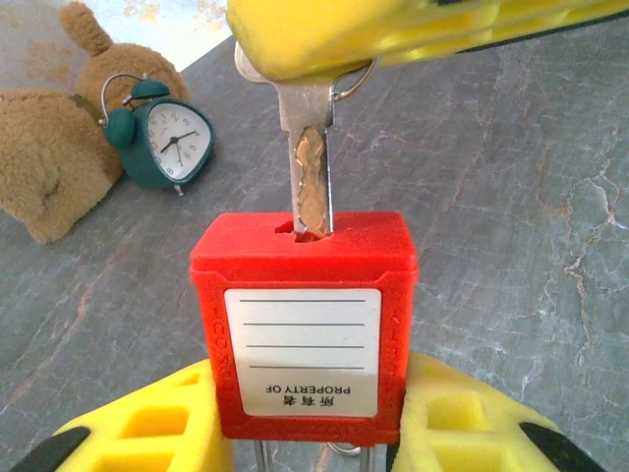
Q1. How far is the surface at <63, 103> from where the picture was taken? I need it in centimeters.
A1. Approx. 38.4 centimeters.

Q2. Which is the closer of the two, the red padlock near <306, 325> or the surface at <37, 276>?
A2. The red padlock near <306, 325>.

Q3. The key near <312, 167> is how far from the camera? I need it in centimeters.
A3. Approx. 6.9 centimeters.

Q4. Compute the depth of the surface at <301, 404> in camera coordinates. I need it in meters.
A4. Approx. 0.075 meters.

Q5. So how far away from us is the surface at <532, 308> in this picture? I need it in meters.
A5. Approx. 0.233 meters.

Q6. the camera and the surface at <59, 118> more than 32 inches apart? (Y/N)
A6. N.

